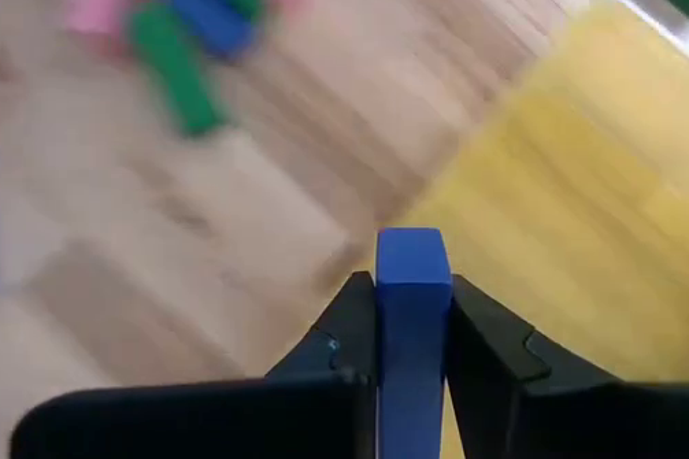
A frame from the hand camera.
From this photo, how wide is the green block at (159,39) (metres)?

0.024 metres

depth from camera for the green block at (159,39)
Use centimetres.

23.0 centimetres

